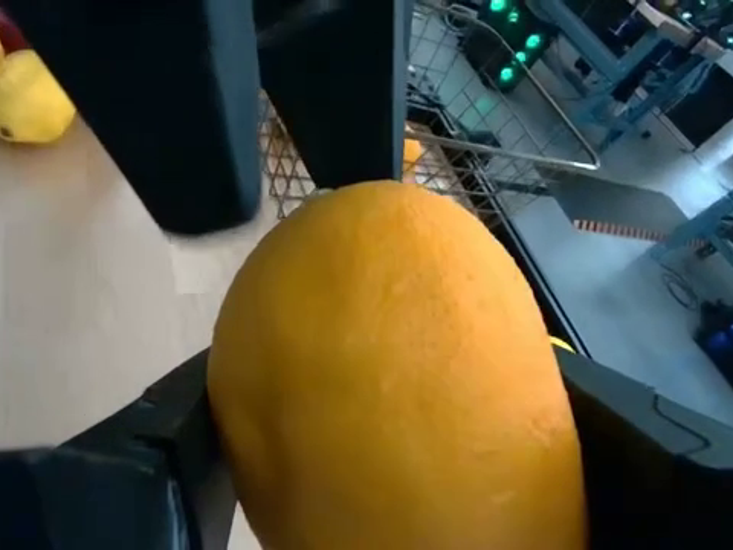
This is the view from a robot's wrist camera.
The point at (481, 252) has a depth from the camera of 7.3 cm.
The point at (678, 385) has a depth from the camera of 230.1 cm.
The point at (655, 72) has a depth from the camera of 315.0 cm.
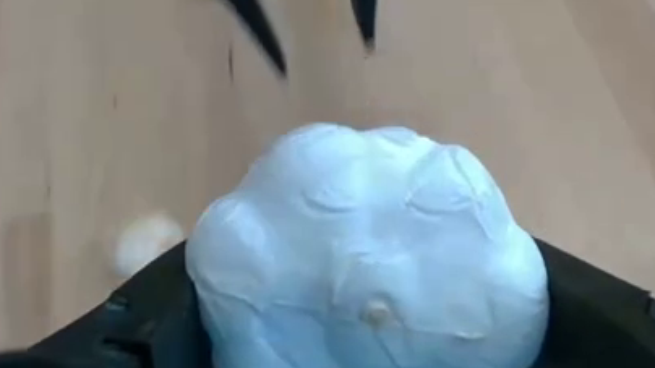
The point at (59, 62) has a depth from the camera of 39.0 cm.
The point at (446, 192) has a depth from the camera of 7.9 cm.
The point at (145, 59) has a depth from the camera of 38.2 cm.
